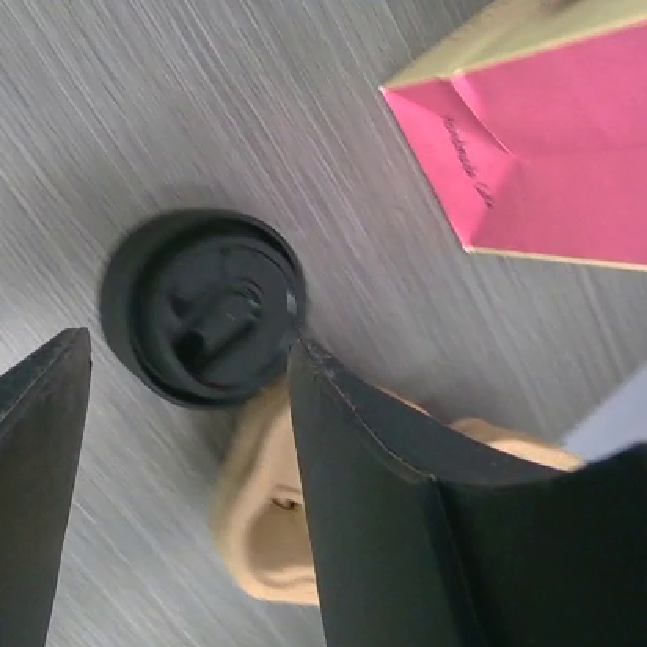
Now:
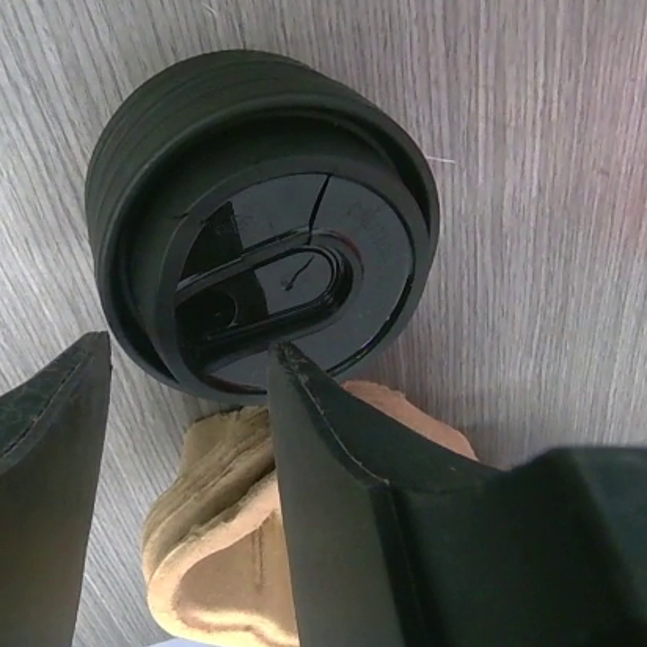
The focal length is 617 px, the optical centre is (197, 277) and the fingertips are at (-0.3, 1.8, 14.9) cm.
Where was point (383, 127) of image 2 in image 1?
[247, 221]
